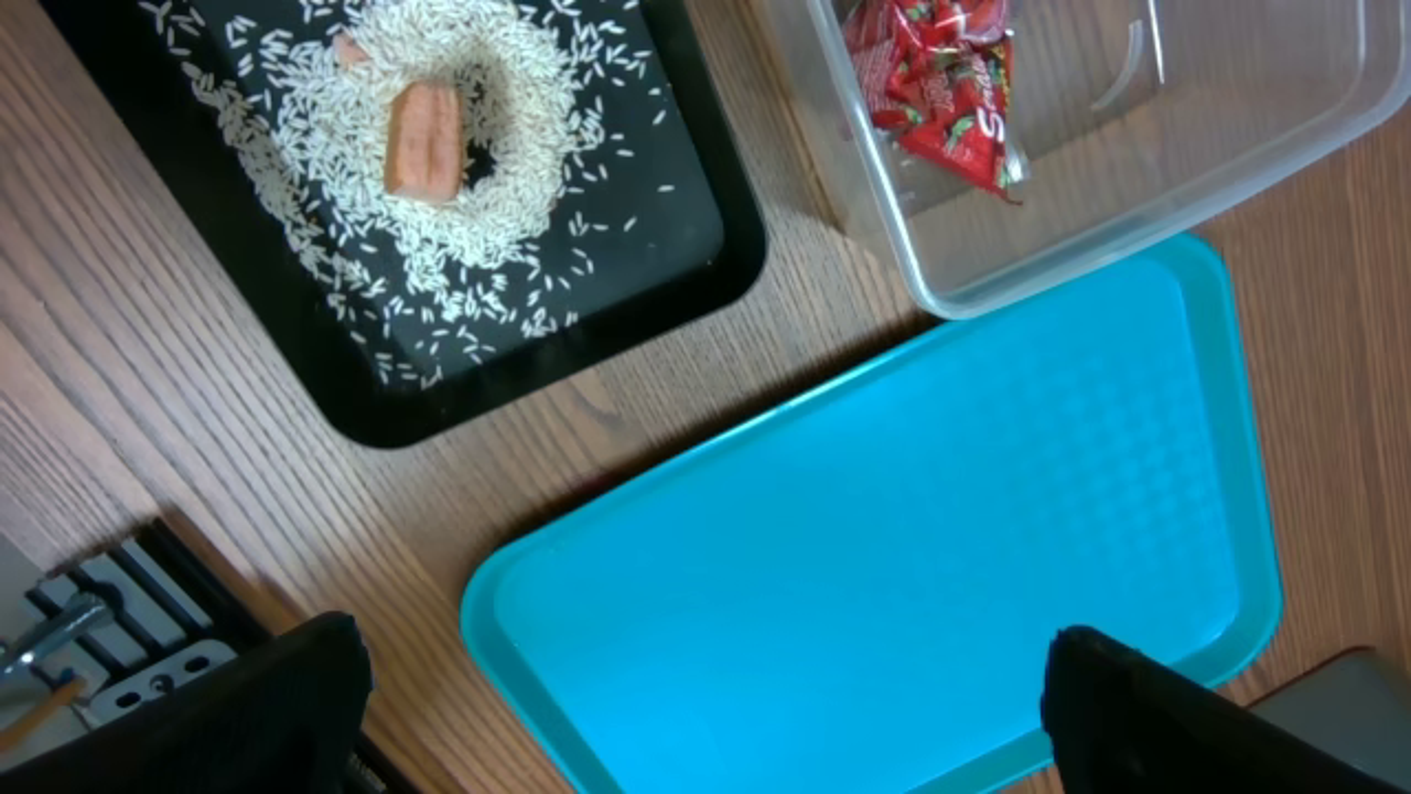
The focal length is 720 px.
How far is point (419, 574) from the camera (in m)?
0.349
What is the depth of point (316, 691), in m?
0.083
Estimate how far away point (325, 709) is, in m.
0.085
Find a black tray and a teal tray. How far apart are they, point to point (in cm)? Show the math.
Black tray: at (664, 283), depth ~ 31.5 cm
Teal tray: at (766, 629), depth ~ 39.0 cm
Gap in the image plane ~ 18.3 cm
Depth gap = 39.0 - 31.5 = 7.5 cm
Straight-line distance = sqrt(gap in the image plane**2 + depth gap**2) = sqrt(18.3**2 + 7.5**2) = 19.8 cm
